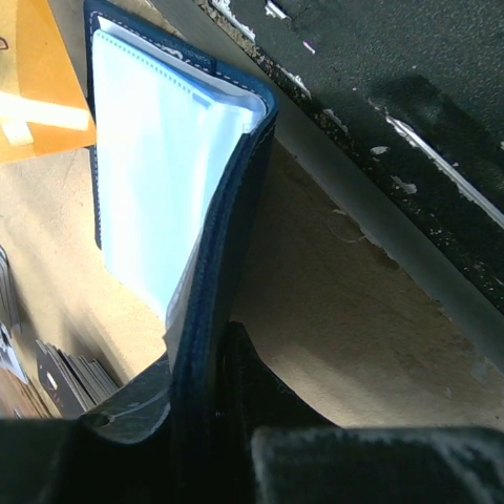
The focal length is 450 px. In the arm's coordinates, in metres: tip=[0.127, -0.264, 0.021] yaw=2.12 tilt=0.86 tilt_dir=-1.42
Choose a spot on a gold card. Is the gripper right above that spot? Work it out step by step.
Gold card: pixel (17, 120)
Spot straight below the gripper: (243, 314)
Offset right in the image ≈ -0.074 m
Offset up in the image ≈ 0.058 m
Image right, in the arm's axes = (cos(yaw), sin(yaw)) = (cos(2.12), sin(2.12)) = (-0.522, 0.853)
Image up, in the arm's axes = (-sin(yaw), cos(yaw)) = (-0.853, -0.522)
Move = offset right · image right + offset up · image up = -0.074 · (-0.522, 0.853) + 0.058 · (-0.853, -0.522) = (-0.011, -0.093) m
Goal = tip + move = (0.127, -0.264) + (-0.011, -0.093) = (0.116, -0.357) m
Distance to move = √((-0.011)² + (-0.093)²) = 0.094 m
Lined up (within 0.02 m)? 0.094 ≥ 0.02, so no
